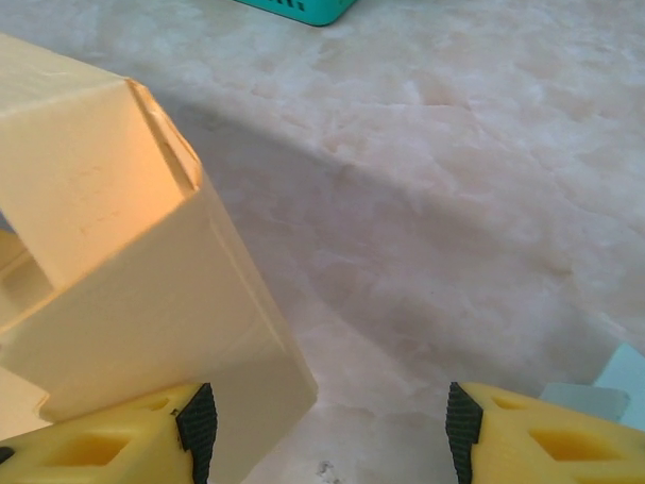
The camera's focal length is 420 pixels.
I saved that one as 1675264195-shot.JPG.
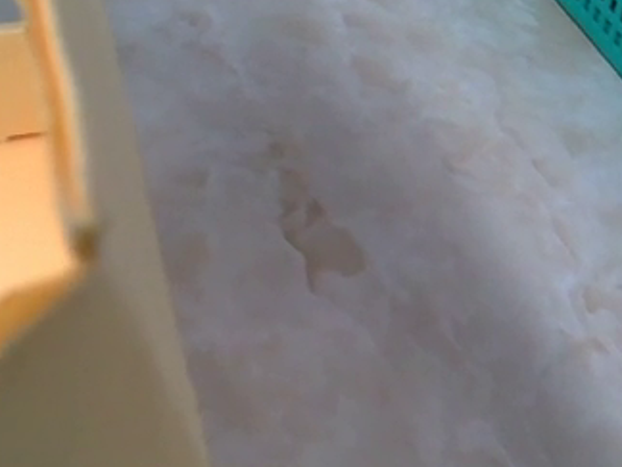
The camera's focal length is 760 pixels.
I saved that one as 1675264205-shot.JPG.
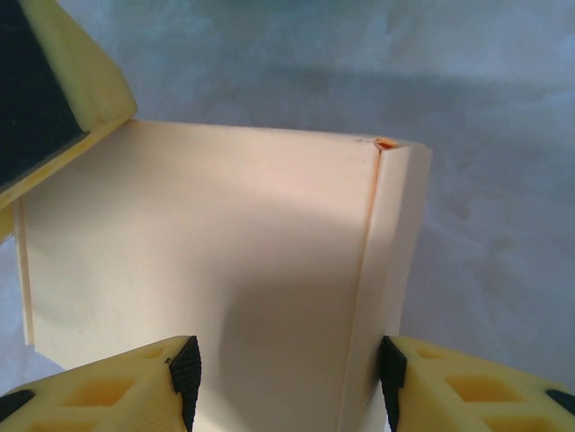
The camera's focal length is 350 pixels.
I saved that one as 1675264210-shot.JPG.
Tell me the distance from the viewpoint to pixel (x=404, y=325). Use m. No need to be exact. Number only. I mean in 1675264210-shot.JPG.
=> 0.14
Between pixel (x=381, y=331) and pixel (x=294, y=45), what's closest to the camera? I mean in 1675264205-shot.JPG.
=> pixel (x=381, y=331)
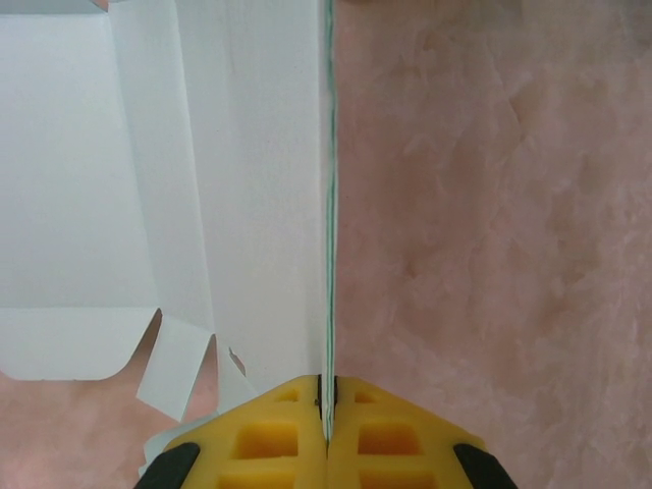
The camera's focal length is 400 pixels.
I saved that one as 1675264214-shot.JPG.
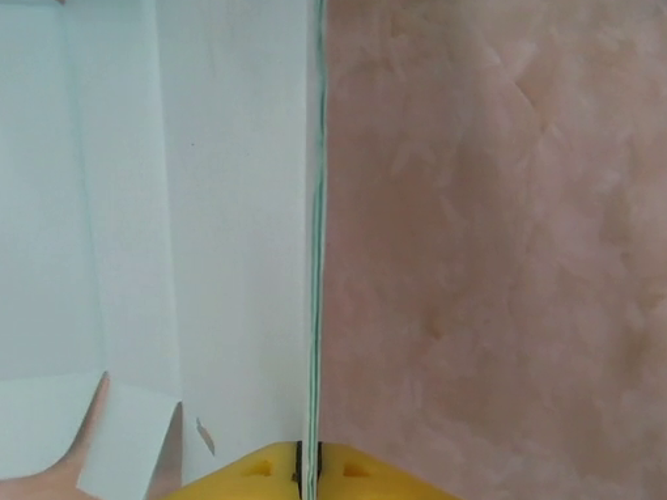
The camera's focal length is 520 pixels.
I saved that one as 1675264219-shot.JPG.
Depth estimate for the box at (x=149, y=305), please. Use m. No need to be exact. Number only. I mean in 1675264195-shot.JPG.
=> 0.08
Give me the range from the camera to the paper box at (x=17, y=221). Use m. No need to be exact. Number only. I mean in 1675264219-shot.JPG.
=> 0.19
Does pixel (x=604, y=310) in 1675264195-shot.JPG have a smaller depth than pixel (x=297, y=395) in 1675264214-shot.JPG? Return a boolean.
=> false
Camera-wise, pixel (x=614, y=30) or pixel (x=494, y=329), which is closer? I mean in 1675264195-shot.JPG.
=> pixel (x=494, y=329)
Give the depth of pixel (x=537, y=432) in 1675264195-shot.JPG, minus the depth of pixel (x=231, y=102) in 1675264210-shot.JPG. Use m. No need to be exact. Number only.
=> -0.14
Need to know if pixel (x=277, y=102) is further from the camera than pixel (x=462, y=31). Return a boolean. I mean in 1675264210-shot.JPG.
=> true
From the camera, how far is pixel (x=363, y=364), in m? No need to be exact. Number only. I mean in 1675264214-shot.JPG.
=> 0.28
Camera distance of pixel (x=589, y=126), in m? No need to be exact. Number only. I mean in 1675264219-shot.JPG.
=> 0.30
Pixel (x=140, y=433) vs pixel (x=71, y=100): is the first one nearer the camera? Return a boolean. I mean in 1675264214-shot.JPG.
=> false
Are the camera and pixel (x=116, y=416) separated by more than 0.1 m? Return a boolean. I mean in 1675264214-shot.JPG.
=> true
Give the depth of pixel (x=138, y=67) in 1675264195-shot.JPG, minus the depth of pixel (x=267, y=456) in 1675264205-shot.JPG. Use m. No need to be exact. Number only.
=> 0.10
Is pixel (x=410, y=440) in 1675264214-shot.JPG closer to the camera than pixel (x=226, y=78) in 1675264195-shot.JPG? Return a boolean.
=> true
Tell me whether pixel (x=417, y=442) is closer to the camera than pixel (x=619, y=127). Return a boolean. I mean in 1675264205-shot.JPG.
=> true
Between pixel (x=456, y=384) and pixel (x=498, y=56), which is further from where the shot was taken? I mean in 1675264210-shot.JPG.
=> pixel (x=498, y=56)
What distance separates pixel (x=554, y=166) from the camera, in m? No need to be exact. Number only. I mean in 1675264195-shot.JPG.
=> 0.25
